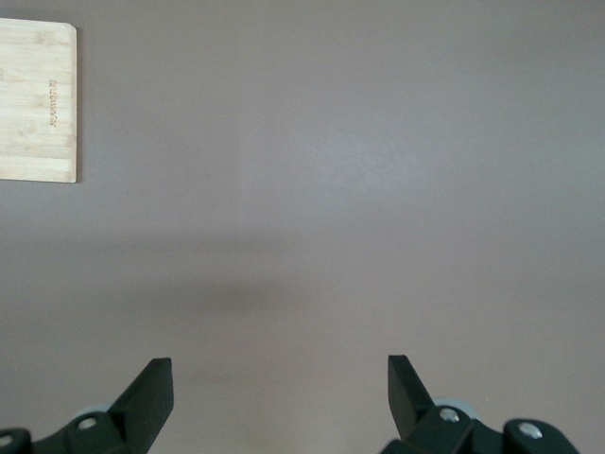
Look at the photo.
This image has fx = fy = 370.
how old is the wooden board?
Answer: can't tell from the photo
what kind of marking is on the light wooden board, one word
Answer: text
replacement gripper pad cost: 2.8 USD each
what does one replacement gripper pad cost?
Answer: One replacement gripper pad costs 2.8 USD.
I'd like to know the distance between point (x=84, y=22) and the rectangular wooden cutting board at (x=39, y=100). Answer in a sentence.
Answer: It comes to 14.0 cm.
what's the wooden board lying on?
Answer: a plain grey surface
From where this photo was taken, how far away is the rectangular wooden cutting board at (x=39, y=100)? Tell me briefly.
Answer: 56.0 cm or so.
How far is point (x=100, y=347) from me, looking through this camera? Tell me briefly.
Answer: Estimated at 61.6 cm.
